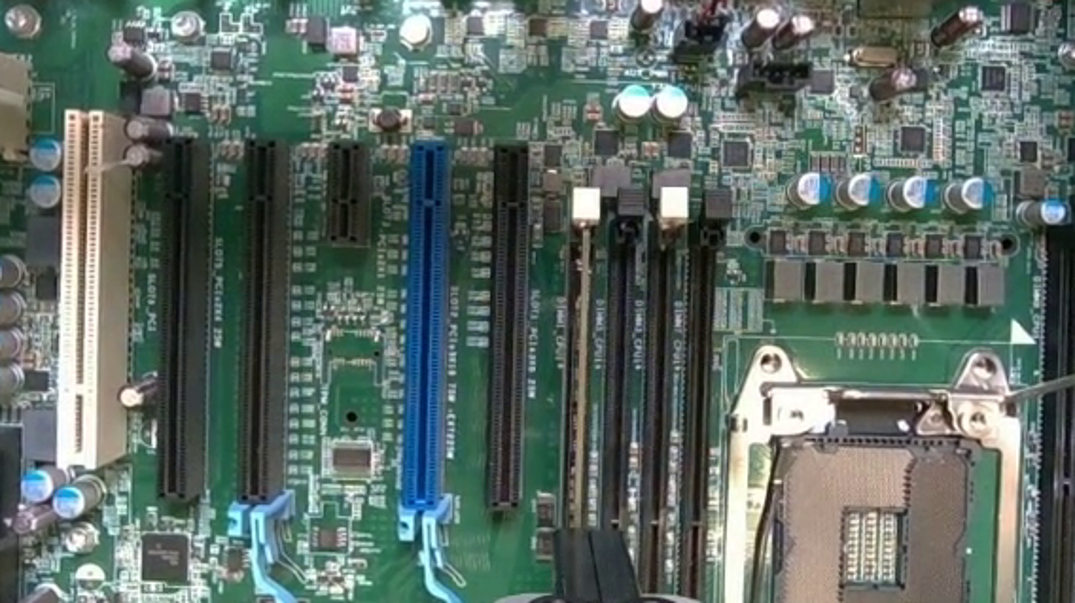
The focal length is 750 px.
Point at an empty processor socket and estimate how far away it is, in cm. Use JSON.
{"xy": [873, 537], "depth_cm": 19.3}
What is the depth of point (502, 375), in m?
0.184
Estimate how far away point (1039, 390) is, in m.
0.179
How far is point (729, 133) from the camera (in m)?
0.194
